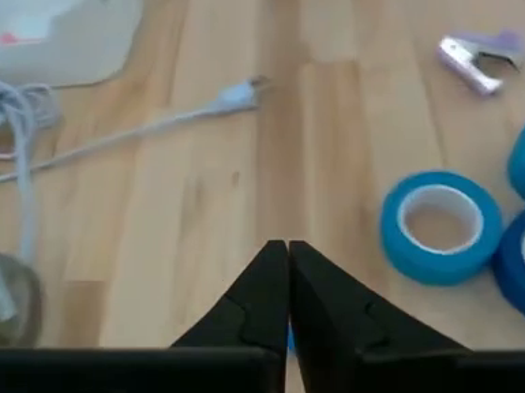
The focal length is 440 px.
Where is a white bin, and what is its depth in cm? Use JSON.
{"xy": [34, 22], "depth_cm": 47.5}
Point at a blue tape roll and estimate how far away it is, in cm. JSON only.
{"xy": [443, 190], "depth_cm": 25.0}
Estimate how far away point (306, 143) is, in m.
0.316
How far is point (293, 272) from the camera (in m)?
0.088
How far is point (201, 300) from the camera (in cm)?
27.1
